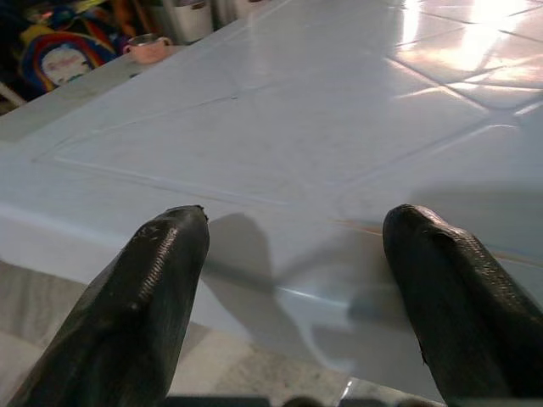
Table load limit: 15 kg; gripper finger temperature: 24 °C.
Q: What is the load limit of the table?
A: 15 kg
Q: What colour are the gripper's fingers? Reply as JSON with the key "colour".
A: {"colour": "black"}
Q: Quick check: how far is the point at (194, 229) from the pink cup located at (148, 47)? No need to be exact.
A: Estimated: 119 centimeters.
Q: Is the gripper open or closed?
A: It is open.
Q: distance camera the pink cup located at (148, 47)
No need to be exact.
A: Approximately 111 centimeters.
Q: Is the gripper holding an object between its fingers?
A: No, there is nothing between the fingers.
